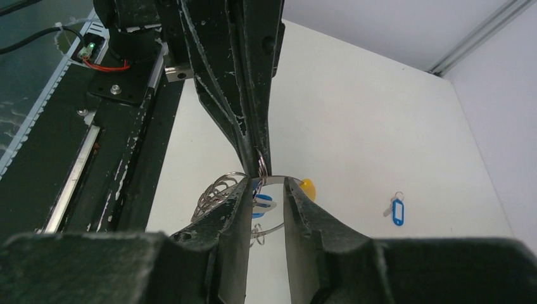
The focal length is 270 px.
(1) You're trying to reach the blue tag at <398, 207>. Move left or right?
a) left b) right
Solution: b)
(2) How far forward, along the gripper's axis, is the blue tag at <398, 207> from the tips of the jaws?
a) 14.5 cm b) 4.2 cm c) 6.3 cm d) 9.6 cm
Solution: a)
